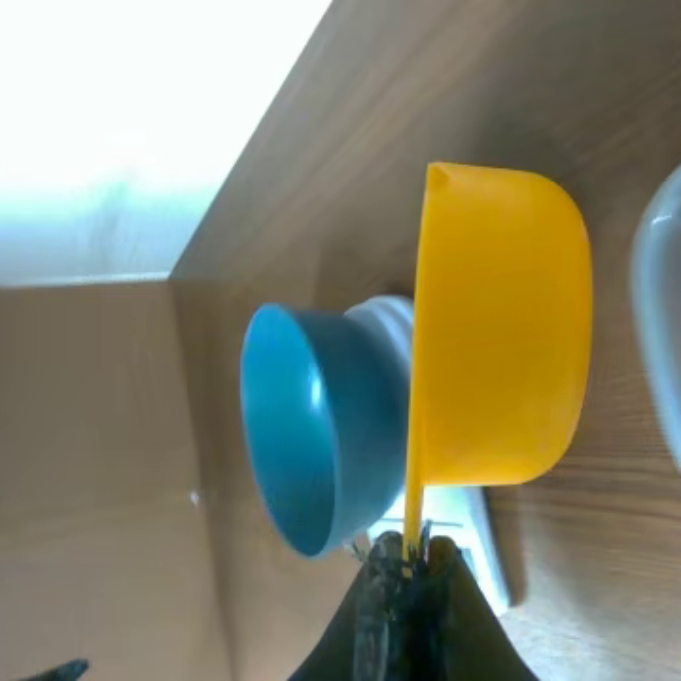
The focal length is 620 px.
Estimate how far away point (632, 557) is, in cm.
30.2
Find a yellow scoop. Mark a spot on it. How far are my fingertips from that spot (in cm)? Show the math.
Where the fingertips would meet: pixel (422, 564), depth ≈ 9.5 cm
Yellow scoop: pixel (502, 303), depth ≈ 10.5 cm
Ahead = object depth − fingertip depth = 10.5 − 9.5 = 1.0 cm
Right of the fingertips ≈ 1.3 cm
Down from the fingertips ≈ -4.1 cm
Distance = √(ahead² + right² + down²) = √(1.0² + 1.3² + (-4.1)²) = 4.4 cm
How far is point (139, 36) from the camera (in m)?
0.513
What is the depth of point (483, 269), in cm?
10.5
